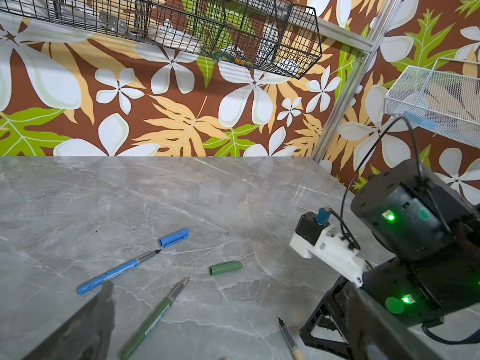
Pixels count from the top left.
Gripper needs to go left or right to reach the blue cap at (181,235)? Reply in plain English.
Horizontally, the blue cap at (181,235) is offset from the gripper to the left.

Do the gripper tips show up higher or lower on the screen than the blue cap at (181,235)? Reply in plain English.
The gripper tips are lower in the photo.

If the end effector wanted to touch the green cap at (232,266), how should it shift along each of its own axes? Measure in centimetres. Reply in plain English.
Using the gripper's own axes, the move from the fingertips to the green cap at (232,266) is 0.5 cm right, 22.9 cm down and 22.8 cm forward.

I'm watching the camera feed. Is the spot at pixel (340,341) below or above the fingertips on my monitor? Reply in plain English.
In the image, the spot at pixel (340,341) is below the fingertips.

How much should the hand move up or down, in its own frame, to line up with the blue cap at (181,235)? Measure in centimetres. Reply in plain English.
The up/down offset of the blue cap at (181,235) from the tool axis, in the gripper's own frame, is 20.2 cm down.

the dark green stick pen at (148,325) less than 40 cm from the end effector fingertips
yes

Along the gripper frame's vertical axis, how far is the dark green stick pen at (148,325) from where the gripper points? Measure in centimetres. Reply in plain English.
The gripper's vertical error to the dark green stick pen at (148,325), expressed in its own frame, is 21.0 cm down.

